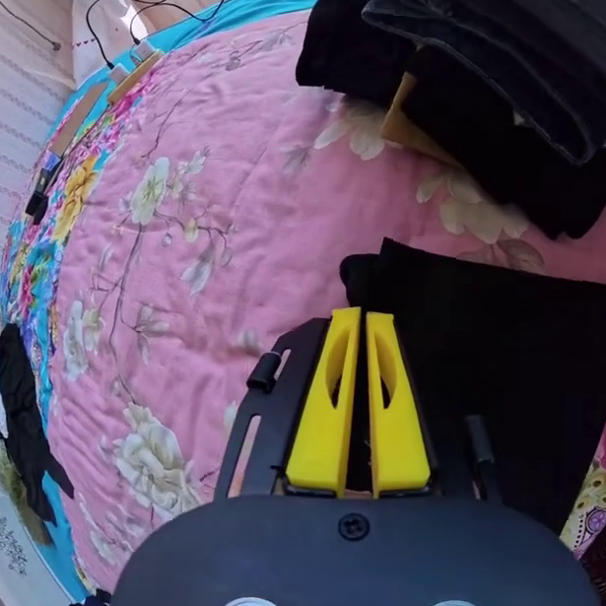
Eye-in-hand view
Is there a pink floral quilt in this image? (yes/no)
Yes.
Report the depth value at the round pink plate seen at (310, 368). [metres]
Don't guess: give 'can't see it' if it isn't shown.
can't see it
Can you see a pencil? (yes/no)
No.
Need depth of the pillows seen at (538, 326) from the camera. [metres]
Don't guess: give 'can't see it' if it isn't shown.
can't see it
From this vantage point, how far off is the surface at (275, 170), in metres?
Close to 0.298 meters.
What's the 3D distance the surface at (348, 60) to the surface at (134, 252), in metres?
I get 0.362 meters.
